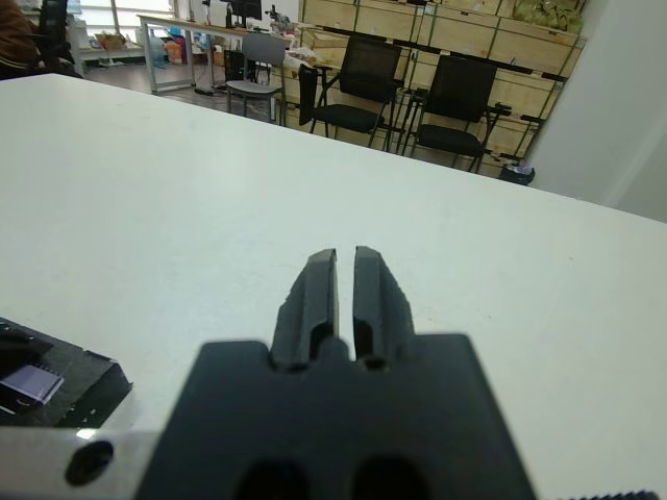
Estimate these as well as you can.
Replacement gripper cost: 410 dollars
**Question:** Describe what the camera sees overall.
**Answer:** A dark two-fingered gripper points out over a large white tabletop that is mostly bare, with a dark object at the left edge. Beyond it are several empty chairs in front of stacked wooden crates. A desk with a monitor and a bright window are in the back left.

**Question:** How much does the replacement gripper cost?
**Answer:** The replacement gripper costs 410 dollars.

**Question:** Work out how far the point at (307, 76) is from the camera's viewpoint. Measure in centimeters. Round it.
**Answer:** approx. 234 cm

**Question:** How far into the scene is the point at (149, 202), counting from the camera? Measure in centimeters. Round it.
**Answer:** approx. 32 cm

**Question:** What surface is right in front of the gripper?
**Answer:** A white tabletop

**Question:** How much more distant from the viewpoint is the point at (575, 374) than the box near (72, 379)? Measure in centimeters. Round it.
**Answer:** approx. 8 cm

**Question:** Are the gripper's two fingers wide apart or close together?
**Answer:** Close together, nearly shut

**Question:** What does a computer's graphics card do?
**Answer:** It processes and produces the images shown on the screen.

